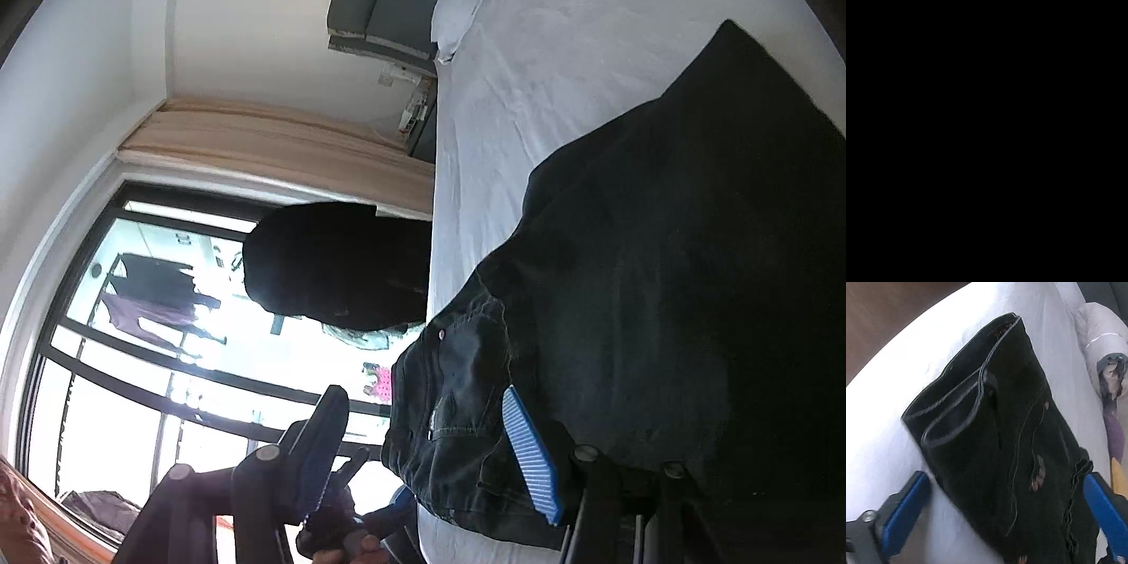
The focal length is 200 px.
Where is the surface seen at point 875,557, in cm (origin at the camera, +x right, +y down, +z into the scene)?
(-3.8, 4.4, 4.9)

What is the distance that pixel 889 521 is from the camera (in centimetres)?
7.0

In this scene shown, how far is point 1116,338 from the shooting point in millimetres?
944

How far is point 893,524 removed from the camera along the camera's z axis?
2.80 inches

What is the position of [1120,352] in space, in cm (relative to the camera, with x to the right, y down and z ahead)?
(73.6, -39.8, 90.7)

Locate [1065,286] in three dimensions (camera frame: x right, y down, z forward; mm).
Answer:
(525, -967, 1112)

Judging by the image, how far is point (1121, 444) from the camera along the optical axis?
3.684ft

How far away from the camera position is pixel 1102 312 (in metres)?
1.035

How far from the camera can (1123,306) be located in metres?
1.353

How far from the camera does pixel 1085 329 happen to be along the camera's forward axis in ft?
3.553

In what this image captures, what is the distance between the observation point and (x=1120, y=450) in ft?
3.664

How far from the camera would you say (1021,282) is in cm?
49.8
